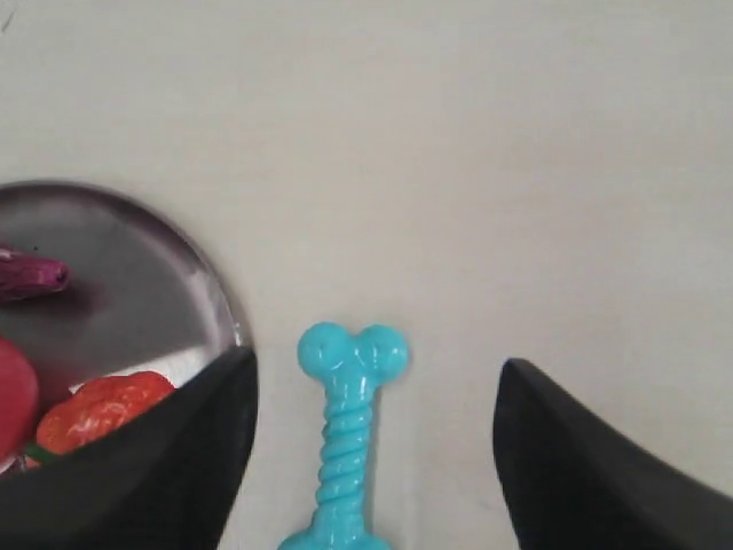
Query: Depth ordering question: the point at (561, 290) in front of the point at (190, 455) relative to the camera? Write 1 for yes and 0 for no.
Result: 0
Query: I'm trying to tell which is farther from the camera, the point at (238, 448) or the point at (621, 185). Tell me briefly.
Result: The point at (621, 185), by depth.
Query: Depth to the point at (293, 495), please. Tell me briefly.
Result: Maybe 29.0 cm.
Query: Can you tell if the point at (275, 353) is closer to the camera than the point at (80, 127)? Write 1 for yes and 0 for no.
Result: 1
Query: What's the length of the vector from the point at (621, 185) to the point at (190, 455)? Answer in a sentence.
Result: It's about 33.4 cm.
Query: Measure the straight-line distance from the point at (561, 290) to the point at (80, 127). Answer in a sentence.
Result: I'd say 32.1 cm.
